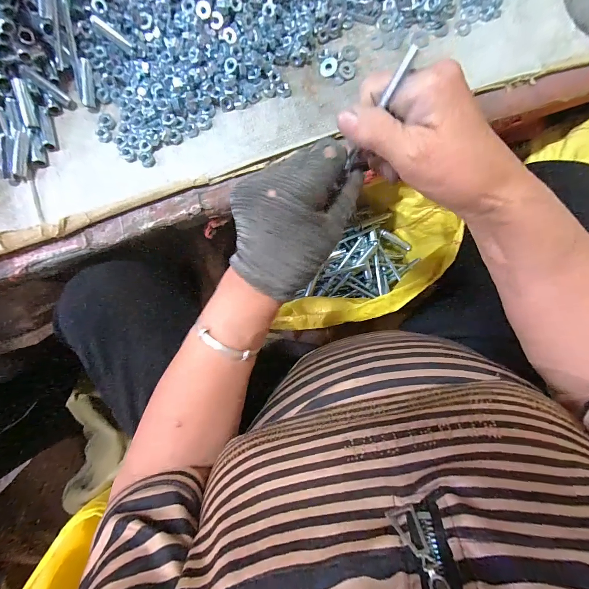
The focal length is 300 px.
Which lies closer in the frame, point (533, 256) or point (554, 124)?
point (533, 256)

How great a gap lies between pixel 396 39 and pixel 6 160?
42.6 cm

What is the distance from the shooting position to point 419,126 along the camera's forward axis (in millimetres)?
181

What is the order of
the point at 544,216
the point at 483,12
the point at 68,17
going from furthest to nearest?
1. the point at 483,12
2. the point at 68,17
3. the point at 544,216

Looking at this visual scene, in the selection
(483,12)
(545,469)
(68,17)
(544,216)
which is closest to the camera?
(545,469)

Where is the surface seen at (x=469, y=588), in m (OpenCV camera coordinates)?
(0.073, 0.124, 0.136)

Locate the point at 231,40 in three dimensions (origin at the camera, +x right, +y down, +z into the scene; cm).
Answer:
(-6.5, -26.0, 28.9)

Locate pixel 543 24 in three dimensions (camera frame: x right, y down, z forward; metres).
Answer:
(0.278, -0.303, 0.331)

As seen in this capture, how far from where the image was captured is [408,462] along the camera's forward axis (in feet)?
0.615

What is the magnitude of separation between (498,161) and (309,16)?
270mm

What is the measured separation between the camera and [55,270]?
31.6 cm

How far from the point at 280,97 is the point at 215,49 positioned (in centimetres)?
7.7

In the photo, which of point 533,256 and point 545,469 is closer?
point 545,469

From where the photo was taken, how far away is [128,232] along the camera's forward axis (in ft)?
0.976

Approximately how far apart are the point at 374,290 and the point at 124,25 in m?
0.434

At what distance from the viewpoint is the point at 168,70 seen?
28.8cm

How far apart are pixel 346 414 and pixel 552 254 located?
0.184 metres

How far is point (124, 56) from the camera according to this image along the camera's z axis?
28.4 centimetres

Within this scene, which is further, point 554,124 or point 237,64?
point 554,124

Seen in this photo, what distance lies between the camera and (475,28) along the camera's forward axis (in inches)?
12.86

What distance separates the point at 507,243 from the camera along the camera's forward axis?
8.67 inches

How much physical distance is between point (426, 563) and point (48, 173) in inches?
16.74

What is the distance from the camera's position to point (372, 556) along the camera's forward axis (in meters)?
0.156
